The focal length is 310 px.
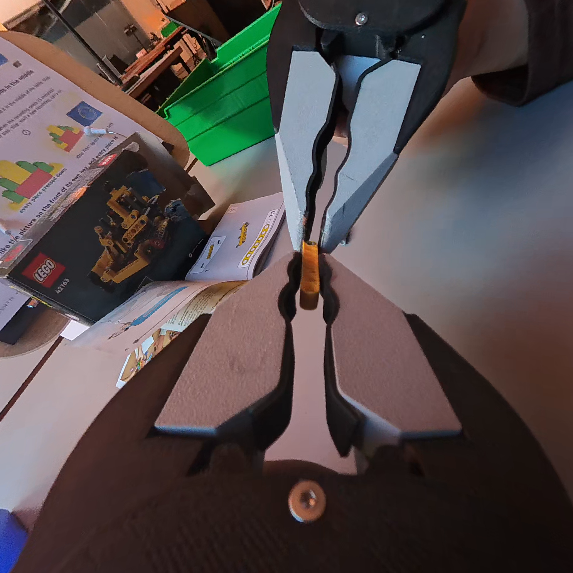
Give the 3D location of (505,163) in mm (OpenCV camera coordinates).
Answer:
(151, -84, 199)

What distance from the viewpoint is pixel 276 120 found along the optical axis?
15.7 cm

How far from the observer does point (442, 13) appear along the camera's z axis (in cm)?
13.4

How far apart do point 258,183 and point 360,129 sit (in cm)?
26.5

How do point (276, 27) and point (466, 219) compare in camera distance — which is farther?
point (466, 219)

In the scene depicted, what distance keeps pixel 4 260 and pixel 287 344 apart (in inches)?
10.90

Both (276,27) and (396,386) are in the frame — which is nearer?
(396,386)

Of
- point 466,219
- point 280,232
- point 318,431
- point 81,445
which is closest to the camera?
point 81,445

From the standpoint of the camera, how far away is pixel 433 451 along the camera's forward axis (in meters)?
0.058

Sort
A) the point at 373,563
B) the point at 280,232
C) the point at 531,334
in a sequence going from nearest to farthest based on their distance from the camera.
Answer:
the point at 373,563, the point at 531,334, the point at 280,232

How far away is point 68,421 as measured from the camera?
1.030 ft

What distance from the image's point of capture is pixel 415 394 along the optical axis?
2.72 inches

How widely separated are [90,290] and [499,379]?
11.83 inches

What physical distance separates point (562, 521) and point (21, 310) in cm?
38.1

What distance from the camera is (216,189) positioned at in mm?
461

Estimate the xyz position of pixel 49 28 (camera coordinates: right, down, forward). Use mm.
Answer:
(-3725, -4109, 5266)

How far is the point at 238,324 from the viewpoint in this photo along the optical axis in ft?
0.304

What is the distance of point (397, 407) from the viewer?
6.7 centimetres

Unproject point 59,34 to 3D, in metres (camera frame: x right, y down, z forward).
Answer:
(-3.575, -4.027, 5.274)

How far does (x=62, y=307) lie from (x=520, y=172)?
1.143ft

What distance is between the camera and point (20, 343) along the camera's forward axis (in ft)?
0.978

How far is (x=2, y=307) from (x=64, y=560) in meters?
0.328

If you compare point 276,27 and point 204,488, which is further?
point 276,27
